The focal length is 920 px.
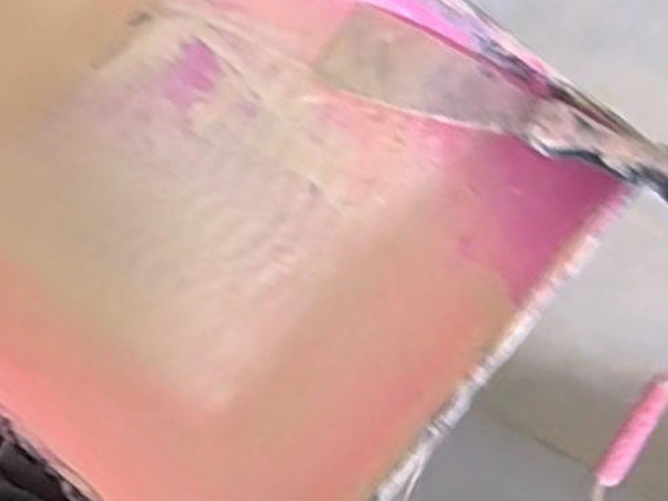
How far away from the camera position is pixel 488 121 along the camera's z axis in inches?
16.91

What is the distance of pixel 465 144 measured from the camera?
45.2cm

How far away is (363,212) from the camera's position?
43.7 cm

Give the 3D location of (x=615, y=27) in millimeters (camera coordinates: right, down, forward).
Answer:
(207, -168, 697)

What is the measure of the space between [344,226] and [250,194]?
0.156 ft

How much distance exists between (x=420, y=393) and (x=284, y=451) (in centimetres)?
6.4

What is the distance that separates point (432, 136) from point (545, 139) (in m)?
0.057

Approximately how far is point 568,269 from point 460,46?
0.395 ft

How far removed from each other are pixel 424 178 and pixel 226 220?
9.7cm

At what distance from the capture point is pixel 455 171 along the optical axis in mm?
445

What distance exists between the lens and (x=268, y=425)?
40.6cm

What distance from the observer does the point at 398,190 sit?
440 mm

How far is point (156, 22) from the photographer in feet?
1.513

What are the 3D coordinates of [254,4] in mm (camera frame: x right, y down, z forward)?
(-43, -130, 471)

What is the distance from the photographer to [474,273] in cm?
42.9

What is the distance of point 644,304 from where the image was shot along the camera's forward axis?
1.191 meters

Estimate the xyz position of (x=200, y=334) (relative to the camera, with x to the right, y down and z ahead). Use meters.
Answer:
(-0.062, 0.037, 0.419)
